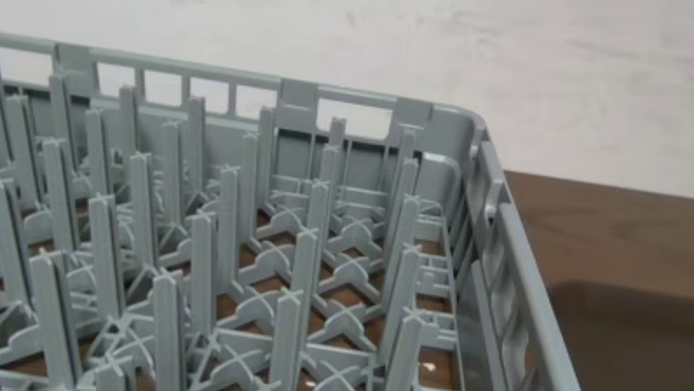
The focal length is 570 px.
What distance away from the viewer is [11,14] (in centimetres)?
57.3

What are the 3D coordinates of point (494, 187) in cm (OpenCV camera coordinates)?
(9.0, -0.4, 34.8)

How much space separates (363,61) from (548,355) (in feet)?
1.373

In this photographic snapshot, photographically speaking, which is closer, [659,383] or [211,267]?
[211,267]

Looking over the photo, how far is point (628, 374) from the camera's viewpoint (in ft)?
1.162

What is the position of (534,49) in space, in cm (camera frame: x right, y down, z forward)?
(18.5, -14.3, 56.9)

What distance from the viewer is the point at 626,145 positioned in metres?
0.609

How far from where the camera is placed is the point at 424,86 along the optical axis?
23.21 inches

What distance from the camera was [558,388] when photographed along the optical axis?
0.201m

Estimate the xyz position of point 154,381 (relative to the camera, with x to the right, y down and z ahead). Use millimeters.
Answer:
(-99, 95, 283)

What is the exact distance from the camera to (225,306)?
13.77 inches

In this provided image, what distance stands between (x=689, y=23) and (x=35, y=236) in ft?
1.962

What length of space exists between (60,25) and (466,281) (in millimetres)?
481

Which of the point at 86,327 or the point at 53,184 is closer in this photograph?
the point at 86,327

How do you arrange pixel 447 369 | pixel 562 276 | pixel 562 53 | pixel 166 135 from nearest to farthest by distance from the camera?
pixel 447 369, pixel 166 135, pixel 562 276, pixel 562 53

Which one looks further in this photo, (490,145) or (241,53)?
(241,53)

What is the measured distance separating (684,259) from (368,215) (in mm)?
289

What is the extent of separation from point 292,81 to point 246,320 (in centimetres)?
21.2

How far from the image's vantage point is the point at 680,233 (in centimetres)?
54.9

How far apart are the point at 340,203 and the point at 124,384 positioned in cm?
31.2

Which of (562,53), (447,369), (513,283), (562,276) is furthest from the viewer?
(562,53)

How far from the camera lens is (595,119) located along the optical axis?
0.598 m

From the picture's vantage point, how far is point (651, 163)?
24.23 inches
